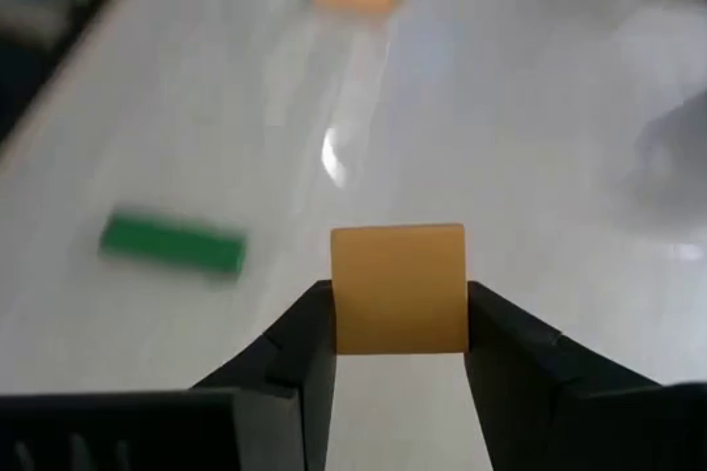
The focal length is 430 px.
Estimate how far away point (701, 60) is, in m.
0.368
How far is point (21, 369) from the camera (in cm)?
20.1
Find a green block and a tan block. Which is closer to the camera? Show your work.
Green block: pixel (176, 242), depth: about 22.3 cm
Tan block: pixel (399, 287), depth: about 9.0 cm
Compare the depths: 9.0 < 22.3
Closer: tan block
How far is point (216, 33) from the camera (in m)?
0.303
